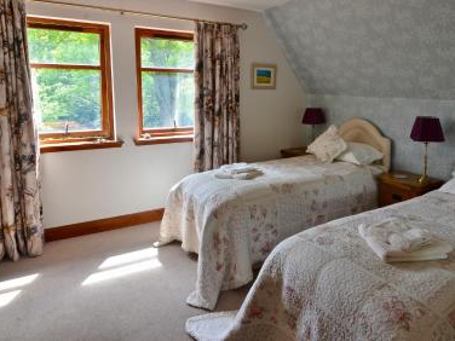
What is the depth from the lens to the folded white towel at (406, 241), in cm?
202.7
